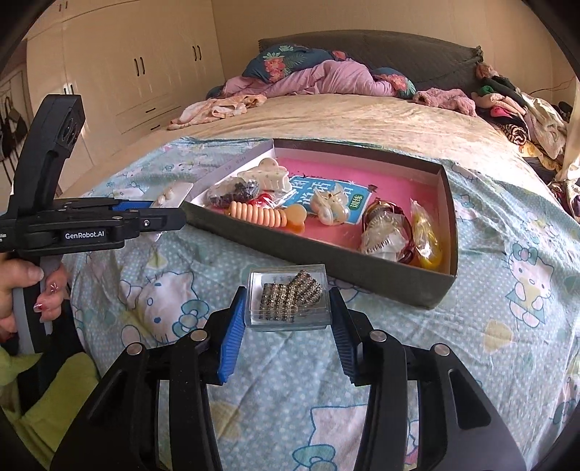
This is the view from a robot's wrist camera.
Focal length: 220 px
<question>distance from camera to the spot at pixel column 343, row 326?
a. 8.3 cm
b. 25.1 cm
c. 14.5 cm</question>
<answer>a</answer>
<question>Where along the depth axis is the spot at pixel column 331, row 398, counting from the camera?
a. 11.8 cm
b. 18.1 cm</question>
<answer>a</answer>
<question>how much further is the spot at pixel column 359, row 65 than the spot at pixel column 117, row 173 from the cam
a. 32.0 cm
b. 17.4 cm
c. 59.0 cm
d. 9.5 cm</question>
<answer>c</answer>
